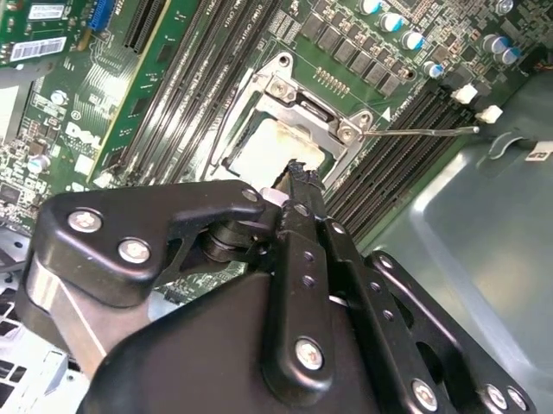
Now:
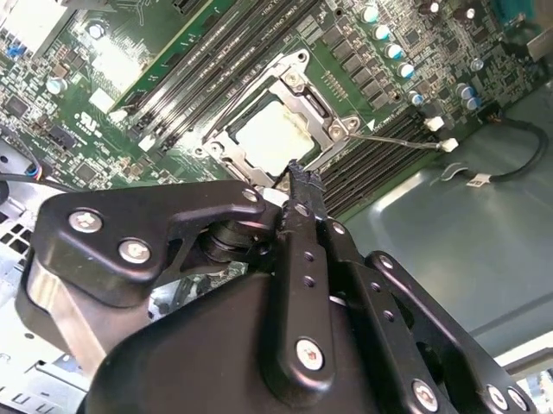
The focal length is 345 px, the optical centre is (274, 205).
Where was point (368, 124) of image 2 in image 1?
[383, 115]
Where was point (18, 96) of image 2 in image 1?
[7, 183]
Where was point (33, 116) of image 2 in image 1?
[28, 199]
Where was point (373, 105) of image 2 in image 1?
[383, 92]
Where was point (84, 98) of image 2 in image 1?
[69, 169]
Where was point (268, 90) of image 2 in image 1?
[255, 108]
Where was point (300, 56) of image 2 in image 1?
[281, 60]
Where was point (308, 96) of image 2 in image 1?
[303, 102]
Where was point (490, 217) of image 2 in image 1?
out of view
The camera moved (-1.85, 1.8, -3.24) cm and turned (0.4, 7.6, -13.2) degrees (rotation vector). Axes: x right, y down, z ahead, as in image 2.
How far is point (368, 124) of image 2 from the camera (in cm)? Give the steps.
Same point in image 1: (383, 115)
Lens distortion: small
Without the rotation = (383, 115) rotated by (-0.4, -7.6, 13.2) degrees = (351, 142)
Parallax in y = 142 - 124 = 18 px
Pixels from centre = 142 - 205 = -63 px
Depth = (focal length · move down - pixels from centre · move ahead) / parallax = (345 · 1.8 - (-63) · (-3.24)) / 18 = (621 - 204.12) / 18 = 416.88 / 18 = 23.2 cm
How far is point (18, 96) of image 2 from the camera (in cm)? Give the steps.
Same point in image 1: (7, 183)
Lens distortion: small
Without the rotation = (7, 183) rotated by (-0.4, -7.6, 13.2) degrees = (-60, 109)
Parallax in x = -60 - 18 = -78 px
Pixels from centre = -60 - 274 = -334 px
Depth = (focal length · move right - pixels from centre · move ahead) / parallax = (345 · (-1.85) - (-334) · (-3.24)) / (-78) = (-638.25 - 1082.16) / (-78) = -1720.41 / (-78) = 22.1 cm
